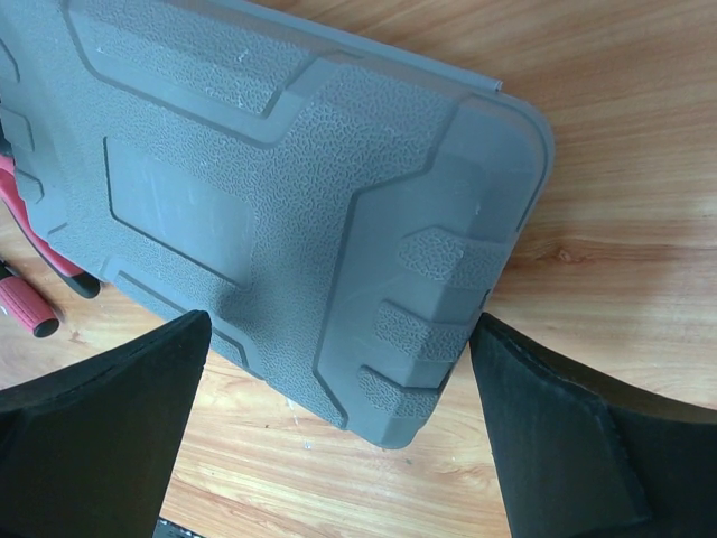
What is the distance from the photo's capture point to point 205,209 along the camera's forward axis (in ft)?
0.441

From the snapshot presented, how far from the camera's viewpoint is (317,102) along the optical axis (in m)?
0.102

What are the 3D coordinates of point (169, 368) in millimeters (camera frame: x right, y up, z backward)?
(-51, -28, -120)

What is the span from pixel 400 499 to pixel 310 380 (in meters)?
0.128

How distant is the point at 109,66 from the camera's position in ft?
0.425

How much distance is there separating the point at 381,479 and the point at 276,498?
103 mm

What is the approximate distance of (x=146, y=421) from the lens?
0.350 ft

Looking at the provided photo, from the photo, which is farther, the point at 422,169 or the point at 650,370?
the point at 650,370

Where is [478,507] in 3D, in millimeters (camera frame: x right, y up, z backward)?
(58, -114, -204)

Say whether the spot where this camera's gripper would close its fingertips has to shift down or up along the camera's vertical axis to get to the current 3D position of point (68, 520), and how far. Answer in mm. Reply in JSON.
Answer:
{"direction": "down", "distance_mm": 27}

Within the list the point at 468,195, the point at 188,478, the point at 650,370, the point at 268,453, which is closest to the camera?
the point at 468,195

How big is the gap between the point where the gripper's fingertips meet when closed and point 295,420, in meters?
0.122

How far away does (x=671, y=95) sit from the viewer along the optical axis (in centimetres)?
11.0

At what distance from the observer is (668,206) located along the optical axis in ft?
0.395

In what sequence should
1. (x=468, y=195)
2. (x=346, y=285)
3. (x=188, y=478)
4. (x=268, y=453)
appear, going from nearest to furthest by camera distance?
(x=468, y=195) < (x=346, y=285) < (x=268, y=453) < (x=188, y=478)

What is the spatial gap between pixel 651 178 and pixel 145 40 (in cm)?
14.5

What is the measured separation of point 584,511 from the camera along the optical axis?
0.077 m

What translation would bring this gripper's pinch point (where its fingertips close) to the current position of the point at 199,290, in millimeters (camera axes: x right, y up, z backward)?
(-48, 11, -5)

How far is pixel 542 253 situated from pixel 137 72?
0.446 ft

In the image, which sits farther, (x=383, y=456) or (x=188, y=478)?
(x=188, y=478)

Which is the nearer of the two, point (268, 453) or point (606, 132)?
point (606, 132)

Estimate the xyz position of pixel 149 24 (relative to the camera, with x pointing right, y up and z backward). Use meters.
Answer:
(-0.056, 0.066, -0.118)

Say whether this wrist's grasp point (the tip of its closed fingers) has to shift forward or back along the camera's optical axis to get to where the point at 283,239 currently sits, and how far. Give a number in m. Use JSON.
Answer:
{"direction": "back", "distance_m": 0.025}

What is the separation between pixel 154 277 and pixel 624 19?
6.62 inches

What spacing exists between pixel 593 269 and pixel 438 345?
0.060 meters

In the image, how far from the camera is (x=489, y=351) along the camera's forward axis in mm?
128

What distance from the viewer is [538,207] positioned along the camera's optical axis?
0.137 metres
